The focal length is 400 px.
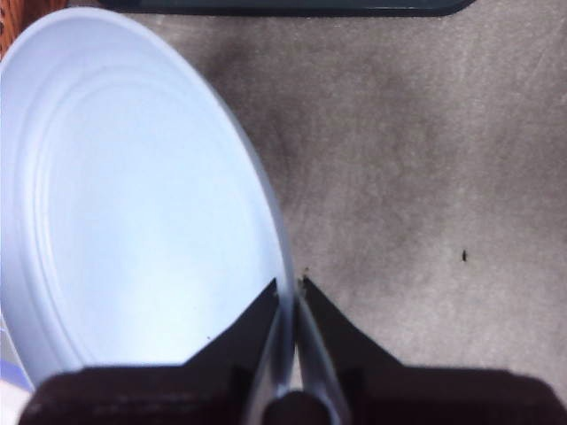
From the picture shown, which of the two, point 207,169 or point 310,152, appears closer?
point 207,169

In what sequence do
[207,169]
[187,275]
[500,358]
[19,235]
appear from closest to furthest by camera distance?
[207,169]
[187,275]
[500,358]
[19,235]

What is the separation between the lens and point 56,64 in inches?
6.70

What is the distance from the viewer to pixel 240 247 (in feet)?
0.509

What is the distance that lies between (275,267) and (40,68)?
14.2 centimetres

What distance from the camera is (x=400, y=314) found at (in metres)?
0.218

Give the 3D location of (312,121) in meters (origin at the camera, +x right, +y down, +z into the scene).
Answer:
(0.013, -0.054, 0.240)

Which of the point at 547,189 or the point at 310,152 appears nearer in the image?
the point at 547,189

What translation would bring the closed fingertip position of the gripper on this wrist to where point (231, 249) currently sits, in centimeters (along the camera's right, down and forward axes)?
(-2.4, -1.4, 3.6)

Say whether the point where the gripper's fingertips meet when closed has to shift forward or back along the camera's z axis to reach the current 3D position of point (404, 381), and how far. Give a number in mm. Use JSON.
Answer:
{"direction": "back", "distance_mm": 67}

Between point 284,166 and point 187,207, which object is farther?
point 284,166

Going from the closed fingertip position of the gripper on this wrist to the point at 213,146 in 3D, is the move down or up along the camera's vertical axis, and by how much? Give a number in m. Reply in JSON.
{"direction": "up", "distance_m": 0.054}

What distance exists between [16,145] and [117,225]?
0.067 m

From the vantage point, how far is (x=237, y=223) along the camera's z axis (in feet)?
0.503

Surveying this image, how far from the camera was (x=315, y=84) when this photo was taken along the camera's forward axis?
0.239 metres

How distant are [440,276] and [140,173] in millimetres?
159

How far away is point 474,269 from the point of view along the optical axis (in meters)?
0.205

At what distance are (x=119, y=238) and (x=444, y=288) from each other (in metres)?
0.168

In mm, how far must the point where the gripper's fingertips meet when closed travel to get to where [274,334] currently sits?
24

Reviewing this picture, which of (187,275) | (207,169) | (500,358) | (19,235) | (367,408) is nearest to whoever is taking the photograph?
(367,408)

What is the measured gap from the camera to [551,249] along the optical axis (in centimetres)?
19.3

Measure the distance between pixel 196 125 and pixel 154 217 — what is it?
5.5 cm

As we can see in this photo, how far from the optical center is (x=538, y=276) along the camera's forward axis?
19.5 centimetres

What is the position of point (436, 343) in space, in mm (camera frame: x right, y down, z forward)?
(77, 69, 211)

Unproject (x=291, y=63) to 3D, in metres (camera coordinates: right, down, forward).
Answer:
(0.001, -0.091, 0.245)

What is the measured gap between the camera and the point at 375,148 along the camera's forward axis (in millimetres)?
225

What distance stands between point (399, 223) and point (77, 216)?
0.560ft
